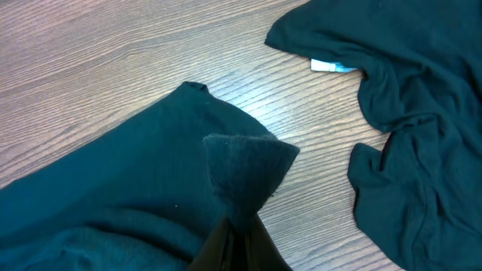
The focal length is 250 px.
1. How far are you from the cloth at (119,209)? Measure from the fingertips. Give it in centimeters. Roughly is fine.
32 centimeters
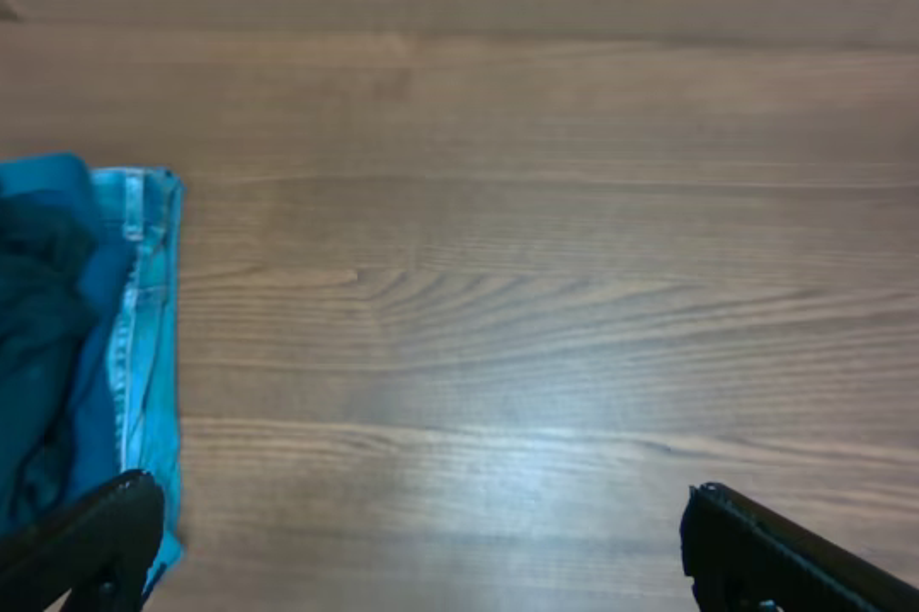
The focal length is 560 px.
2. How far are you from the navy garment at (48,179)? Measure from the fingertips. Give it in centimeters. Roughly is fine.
39 centimeters
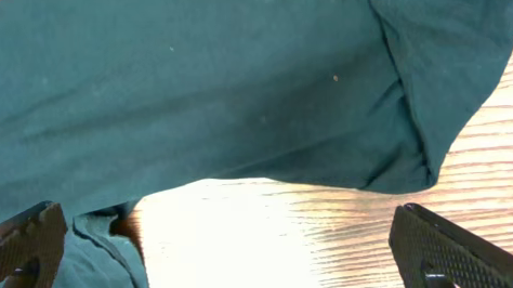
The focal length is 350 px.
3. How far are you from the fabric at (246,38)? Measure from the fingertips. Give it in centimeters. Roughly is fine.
16 centimeters
